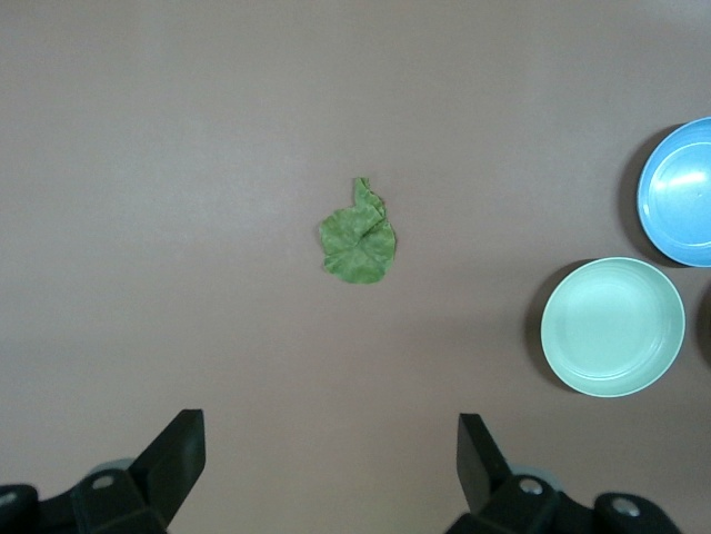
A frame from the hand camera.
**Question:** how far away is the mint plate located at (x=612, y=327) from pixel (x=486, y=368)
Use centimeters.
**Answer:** 18.7

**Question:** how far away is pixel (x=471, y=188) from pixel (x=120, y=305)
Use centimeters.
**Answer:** 52.6

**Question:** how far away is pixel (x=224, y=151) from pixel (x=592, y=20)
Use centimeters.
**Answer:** 52.3

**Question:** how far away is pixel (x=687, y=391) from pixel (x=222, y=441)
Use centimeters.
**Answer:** 69.2

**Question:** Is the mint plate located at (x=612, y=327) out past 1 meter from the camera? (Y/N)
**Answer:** N

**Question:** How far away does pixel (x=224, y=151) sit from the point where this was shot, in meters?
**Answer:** 0.590

